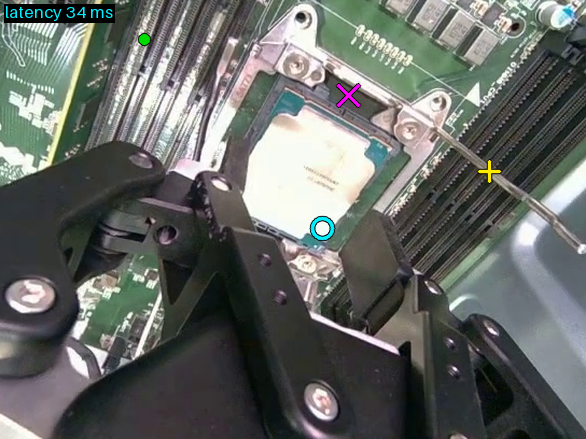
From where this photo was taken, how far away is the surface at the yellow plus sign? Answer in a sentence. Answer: It's roughly 124 millimeters from the lens.
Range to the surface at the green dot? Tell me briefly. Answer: Approximately 139 millimeters.
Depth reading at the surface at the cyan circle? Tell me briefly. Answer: Maybe 174 millimeters.
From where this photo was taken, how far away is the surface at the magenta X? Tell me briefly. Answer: Looks like 152 millimeters.
